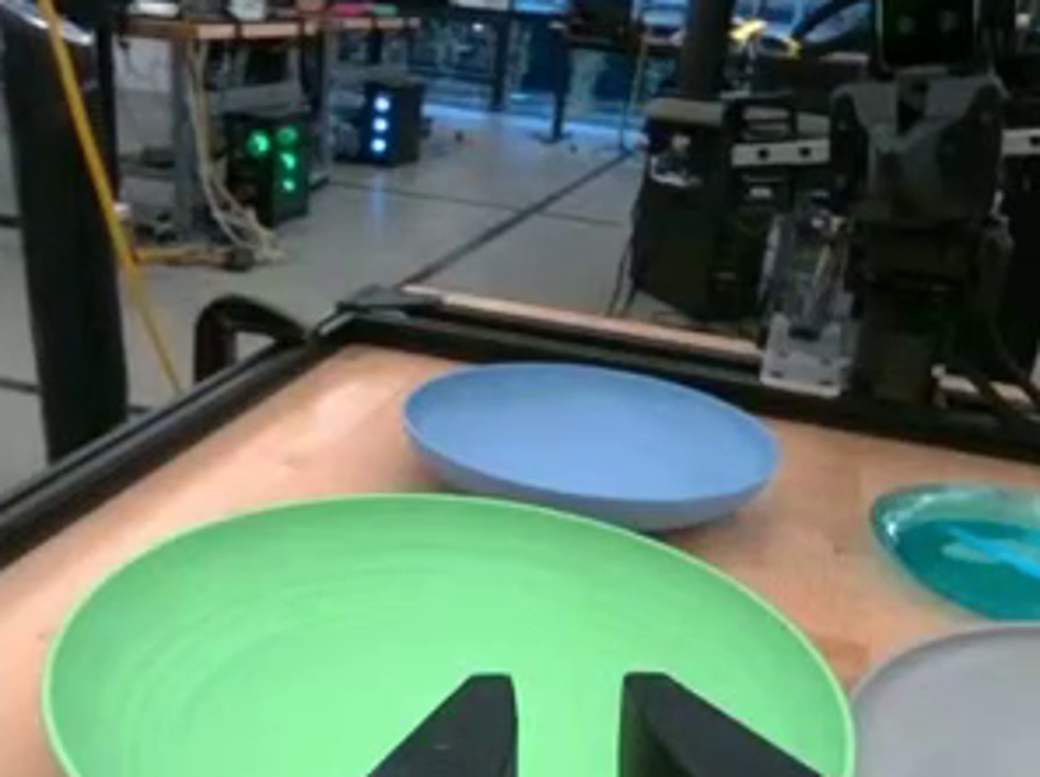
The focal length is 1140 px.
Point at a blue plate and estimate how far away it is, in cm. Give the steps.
Pixel: (614, 446)
Opposite edges: (411, 401), (769, 481)
Size in the image = √((769 - 411)² + (481 - 401)²) = 367 px
Actual size ≈ 19.2 cm
Distance = focal length · actual size / size in the image = 1140 · 19.2 / 367 = 59.6 cm
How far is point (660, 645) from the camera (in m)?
0.419
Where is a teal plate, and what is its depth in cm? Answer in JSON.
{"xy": [1010, 551], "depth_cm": 56.0}
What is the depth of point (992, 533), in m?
0.580
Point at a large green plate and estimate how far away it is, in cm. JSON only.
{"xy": [281, 638], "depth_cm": 40.7}
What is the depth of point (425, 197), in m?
5.608
